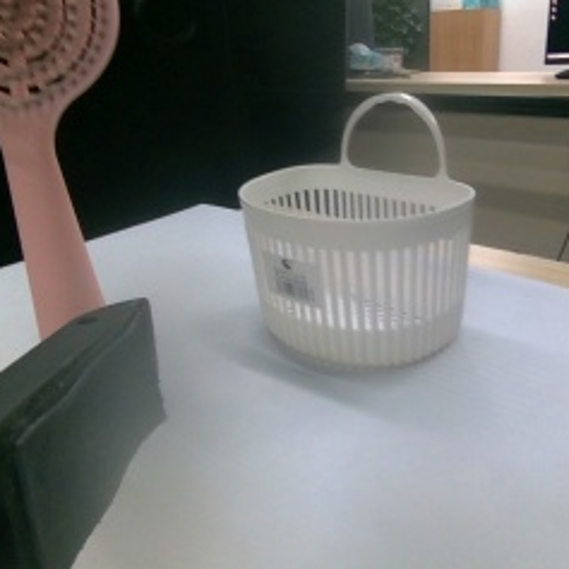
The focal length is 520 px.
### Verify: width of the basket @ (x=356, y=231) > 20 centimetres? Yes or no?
no

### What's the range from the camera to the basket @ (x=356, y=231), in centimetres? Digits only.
28

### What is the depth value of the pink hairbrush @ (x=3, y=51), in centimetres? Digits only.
19

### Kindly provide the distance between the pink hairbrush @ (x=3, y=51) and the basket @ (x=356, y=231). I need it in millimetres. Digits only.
169

